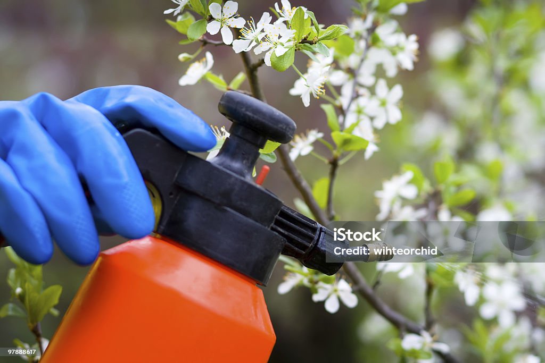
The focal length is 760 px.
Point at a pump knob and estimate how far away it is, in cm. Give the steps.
Position in the image: (249, 131)
Endpoints: (232, 171), (263, 101)
Size in the image = sqrt((263 - 232)^2 + (171 - 101)^2) = 77 px
True size ≈ 3.5 cm
Distance = focal length * true size / size in the image = 760 * 3.5 / 77 = 34.5 cm
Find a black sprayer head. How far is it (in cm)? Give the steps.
Position in the image: (229, 194)
Endpoints: (114, 123), (332, 273)
Size in the image = sqrt((332 - 114)^2 + (273 - 123)^2) = 265 px
True size ≈ 12.2 cm
Distance = focal length * true size / size in the image = 760 * 12.2 / 265 = 35.0 cm
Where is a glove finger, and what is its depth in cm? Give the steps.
Position in the image: (152, 114)
Endpoints: (84, 92), (215, 138)
Size in the image = sqrt((215 - 84)^2 + (138 - 92)^2) = 139 px
True size ≈ 6.4 cm
Distance = focal length * true size / size in the image = 760 * 6.4 / 139 = 35.0 cm
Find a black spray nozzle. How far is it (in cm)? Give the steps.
Position in the image: (322, 244)
Endpoints: (271, 227), (390, 259)
Size in the image = sqrt((390 - 271)^2 + (259 - 227)^2) = 123 px
True size ≈ 6.1 cm
Distance = focal length * true size / size in the image = 760 * 6.1 / 123 = 37.7 cm
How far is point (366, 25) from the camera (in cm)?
50.9
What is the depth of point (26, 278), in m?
0.467
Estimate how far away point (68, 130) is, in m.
0.347
